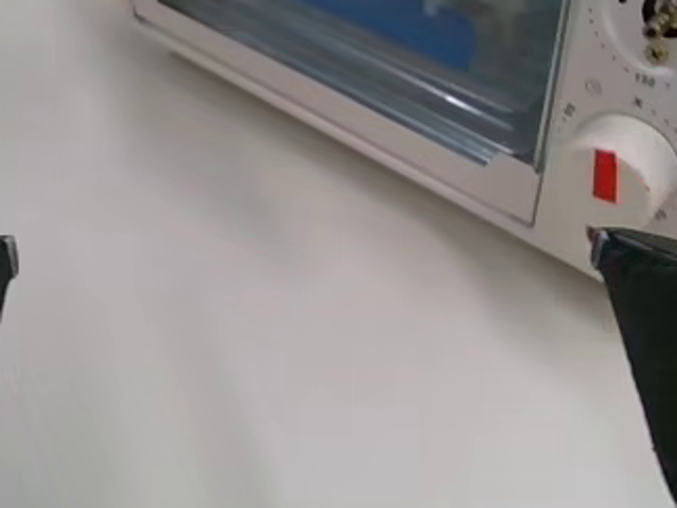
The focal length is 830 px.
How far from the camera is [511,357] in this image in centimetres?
32.0

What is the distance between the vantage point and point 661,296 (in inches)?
3.63

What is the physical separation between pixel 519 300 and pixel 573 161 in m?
0.076

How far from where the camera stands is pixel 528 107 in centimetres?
30.4

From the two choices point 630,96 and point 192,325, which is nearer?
point 630,96

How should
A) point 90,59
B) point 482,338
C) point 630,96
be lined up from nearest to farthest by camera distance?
point 630,96, point 482,338, point 90,59

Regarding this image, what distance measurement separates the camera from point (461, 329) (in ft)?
1.085

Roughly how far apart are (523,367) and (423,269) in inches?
2.36

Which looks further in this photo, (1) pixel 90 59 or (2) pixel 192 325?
(1) pixel 90 59

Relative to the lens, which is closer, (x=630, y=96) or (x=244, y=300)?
(x=630, y=96)

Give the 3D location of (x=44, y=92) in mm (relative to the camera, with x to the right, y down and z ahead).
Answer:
(-167, -92, 453)

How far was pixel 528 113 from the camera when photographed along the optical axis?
1.000 ft

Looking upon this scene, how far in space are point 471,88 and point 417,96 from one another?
0.026 meters

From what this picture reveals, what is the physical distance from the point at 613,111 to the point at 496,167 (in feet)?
0.184

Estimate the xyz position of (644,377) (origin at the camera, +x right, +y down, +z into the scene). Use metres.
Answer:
(0.034, 0.014, 0.096)

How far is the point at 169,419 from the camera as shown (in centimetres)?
31.2

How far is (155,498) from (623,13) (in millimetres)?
220

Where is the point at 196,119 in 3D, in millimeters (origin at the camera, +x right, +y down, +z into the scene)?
(-75, -71, 428)

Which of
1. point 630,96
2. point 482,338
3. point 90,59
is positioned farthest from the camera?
point 90,59

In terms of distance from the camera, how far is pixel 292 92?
1.231 feet

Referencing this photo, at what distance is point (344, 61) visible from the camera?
1.174 feet

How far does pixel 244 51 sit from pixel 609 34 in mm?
182

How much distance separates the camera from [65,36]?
1.605 ft
